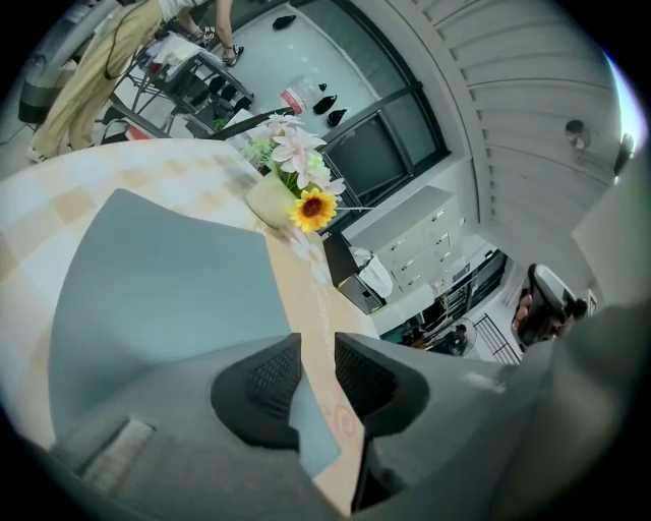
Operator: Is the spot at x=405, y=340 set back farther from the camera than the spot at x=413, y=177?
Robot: Yep
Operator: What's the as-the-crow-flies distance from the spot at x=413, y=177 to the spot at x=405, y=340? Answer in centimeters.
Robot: About 332 centimeters
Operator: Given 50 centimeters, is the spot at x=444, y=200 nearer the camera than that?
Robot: Nope
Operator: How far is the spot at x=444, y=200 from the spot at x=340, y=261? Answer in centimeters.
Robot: About 135 centimeters
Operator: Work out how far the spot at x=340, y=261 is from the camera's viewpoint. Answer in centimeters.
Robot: About 45 centimeters
